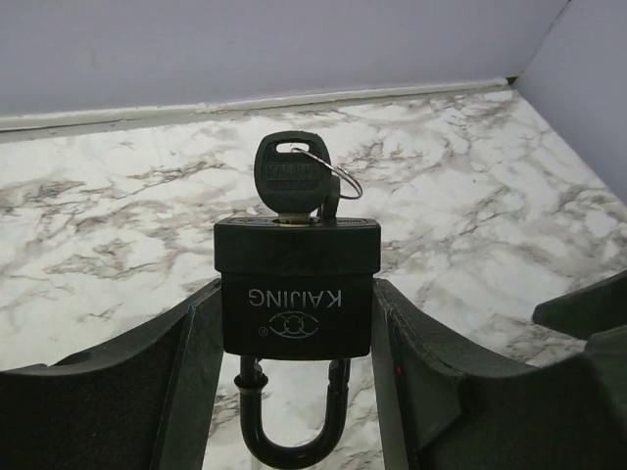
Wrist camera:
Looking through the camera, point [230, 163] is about 43.9 centimeters away.
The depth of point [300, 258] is 12.3 centimeters.
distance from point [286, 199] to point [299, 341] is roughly 4.8 centimeters
